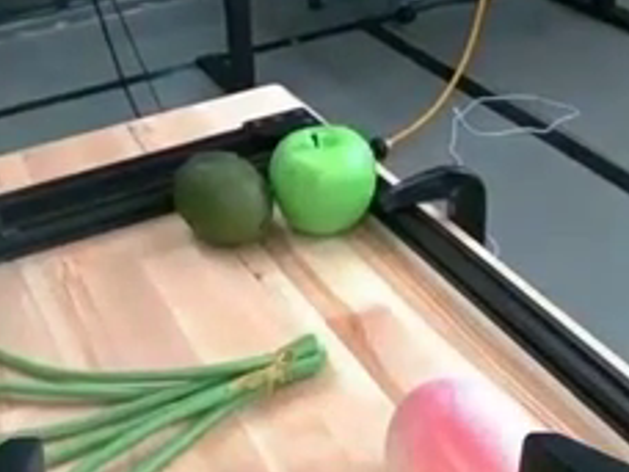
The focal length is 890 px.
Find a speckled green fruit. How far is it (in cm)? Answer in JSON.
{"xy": [222, 189], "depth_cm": 66.4}
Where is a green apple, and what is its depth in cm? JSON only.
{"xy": [324, 164], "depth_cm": 65.0}
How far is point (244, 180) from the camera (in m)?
0.665
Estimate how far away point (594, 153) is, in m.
2.508
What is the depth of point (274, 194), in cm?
68.0
